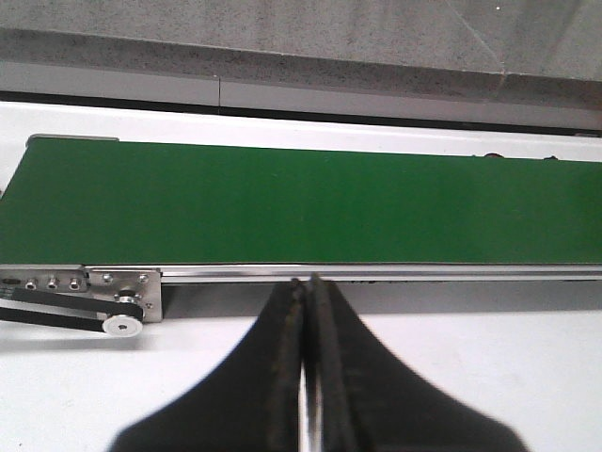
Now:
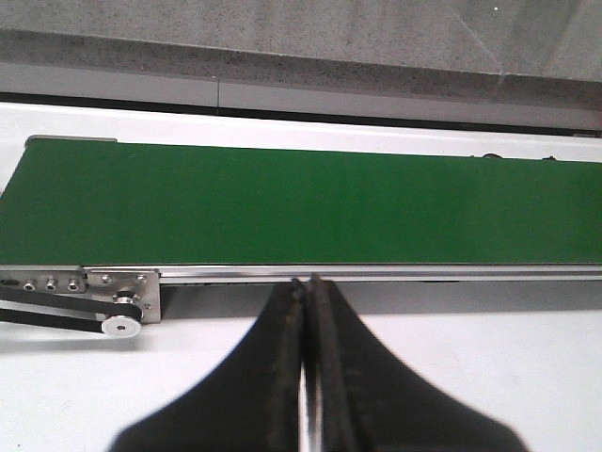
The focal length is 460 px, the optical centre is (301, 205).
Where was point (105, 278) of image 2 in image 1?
[107, 277]
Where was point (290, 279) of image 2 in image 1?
[290, 278]
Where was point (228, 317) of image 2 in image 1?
[229, 317]
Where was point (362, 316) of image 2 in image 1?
[362, 316]
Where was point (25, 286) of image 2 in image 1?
[27, 285]
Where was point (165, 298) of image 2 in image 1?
[166, 298]
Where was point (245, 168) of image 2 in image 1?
[247, 167]
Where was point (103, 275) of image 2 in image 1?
[105, 274]
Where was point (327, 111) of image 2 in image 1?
[329, 111]
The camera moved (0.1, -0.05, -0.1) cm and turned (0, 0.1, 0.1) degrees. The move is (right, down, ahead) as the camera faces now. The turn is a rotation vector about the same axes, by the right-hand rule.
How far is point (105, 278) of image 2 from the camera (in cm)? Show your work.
Same point in image 1: (107, 277)
Lens distortion: small
Corrected for the turn = (107, 277) rotated by (0, -0.1, -0.1) degrees = (106, 277)
Disparity in x = 106 - 105 = 1 px, too small to triangulate
Depth ≈ 34.0 cm
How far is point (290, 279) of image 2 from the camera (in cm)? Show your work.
Same point in image 1: (290, 278)
Lens distortion: small
Corrected for the turn = (290, 278) rotated by (0, -0.1, -0.1) degrees = (289, 278)
Disparity in x = 289 - 290 = -1 px, too small to triangulate
Depth ≈ 36.2 cm
